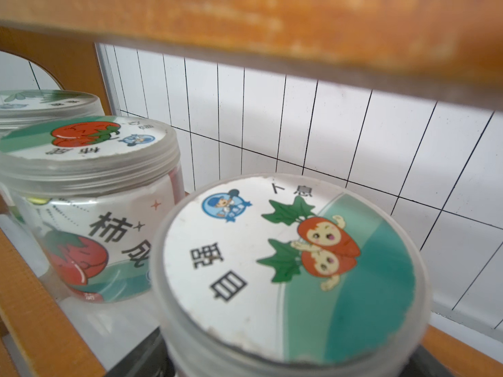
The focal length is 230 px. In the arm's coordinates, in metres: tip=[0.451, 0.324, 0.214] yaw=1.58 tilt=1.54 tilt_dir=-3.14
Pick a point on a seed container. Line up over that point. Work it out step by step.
Seed container: pixel (288, 269)
Where the gripper would land: (281, 333)
Offset right in the image ≈ -0.002 m
Offset up in the image ≈ -0.014 m, after correcting for the viewing angle (in raw pixels, the point is above the landing spot)
Image right, in the arm's axes = (cos(yaw), sin(yaw)) = (cos(1.58), sin(1.58)) = (-0.009, 1.000)
Image up, in the arm's axes = (-sin(yaw), cos(yaw)) = (-1.000, -0.009)
Move = offset right × image right + offset up × image up = -0.002 × (-0.009, 1.000) + (-0.014) × (-1.000, -0.009) = (0.014, -0.002) m
New position = tip + move = (0.451, 0.324) + (0.014, -0.002) = (0.465, 0.322) m
Distance to move = √(0.014² + (-0.002)²) = 0.014 m
Already lined up (within 0.02 m)? 0.014 < 0.02, so yes
